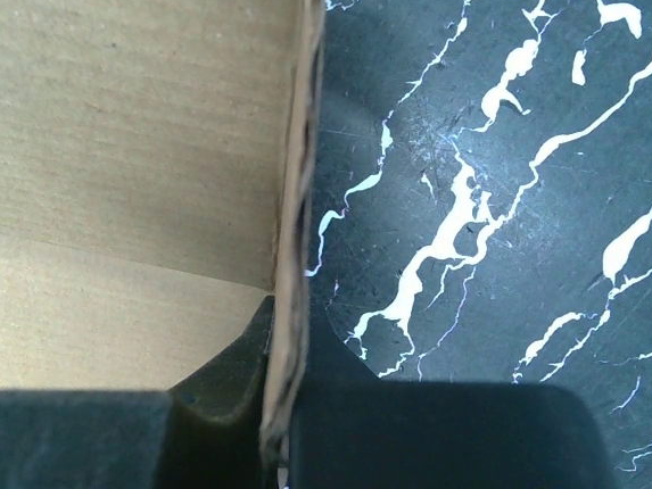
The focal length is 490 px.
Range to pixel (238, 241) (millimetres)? Approx. 184 mm.
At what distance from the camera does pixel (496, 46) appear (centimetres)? Approx. 17 cm.
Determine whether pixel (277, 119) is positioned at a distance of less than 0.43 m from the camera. Yep.
